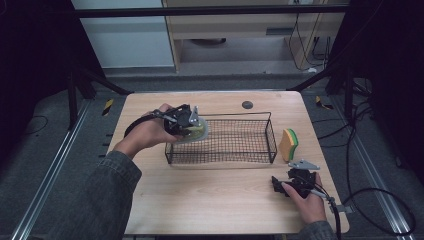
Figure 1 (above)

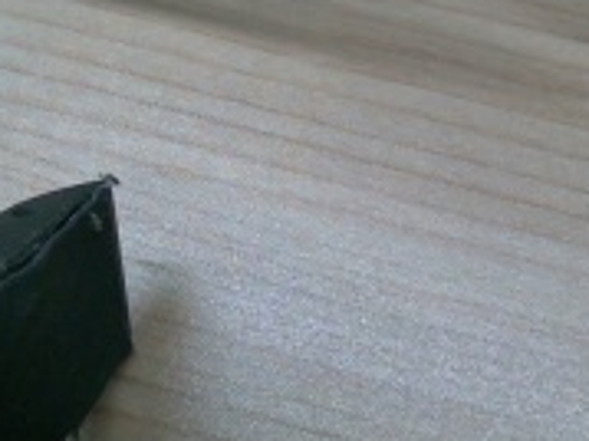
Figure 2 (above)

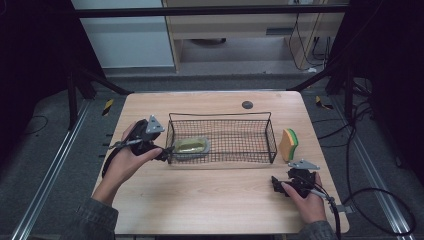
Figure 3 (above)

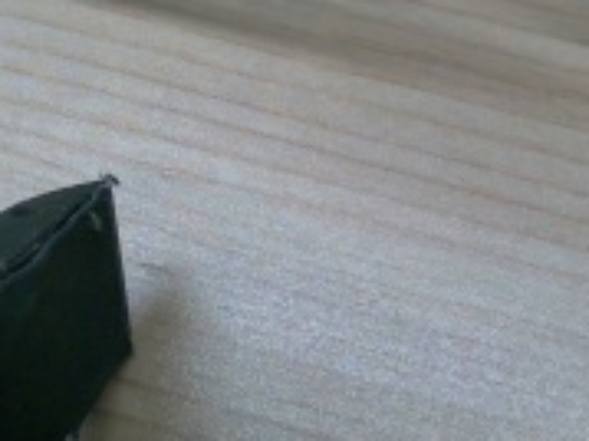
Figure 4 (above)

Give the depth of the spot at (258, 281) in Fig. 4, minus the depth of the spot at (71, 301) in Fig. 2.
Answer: 0.025 m
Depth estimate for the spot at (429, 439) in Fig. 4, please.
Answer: 0.090 m
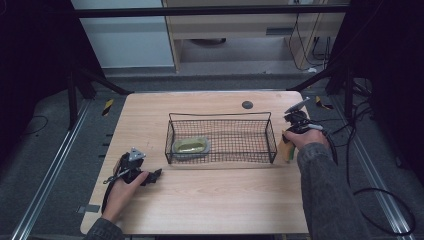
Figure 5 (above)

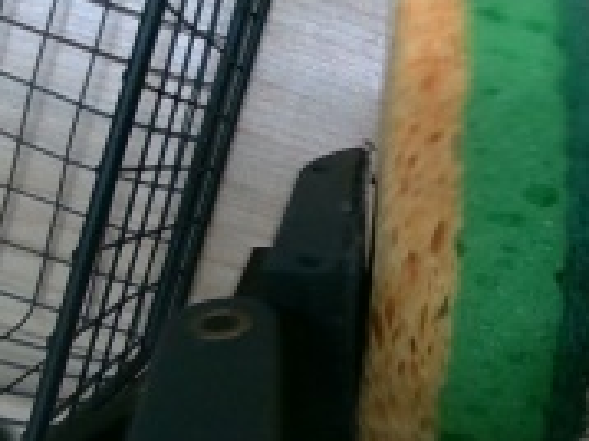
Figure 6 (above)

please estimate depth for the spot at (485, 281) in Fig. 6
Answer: 0.072 m
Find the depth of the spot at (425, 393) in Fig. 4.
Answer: 0.092 m
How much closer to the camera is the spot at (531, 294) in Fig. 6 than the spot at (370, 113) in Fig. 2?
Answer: 0.037 m
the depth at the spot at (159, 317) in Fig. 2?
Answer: 0.102 m
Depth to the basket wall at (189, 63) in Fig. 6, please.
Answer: 0.177 m
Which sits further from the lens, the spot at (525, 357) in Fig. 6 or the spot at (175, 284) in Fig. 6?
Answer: the spot at (175, 284) in Fig. 6
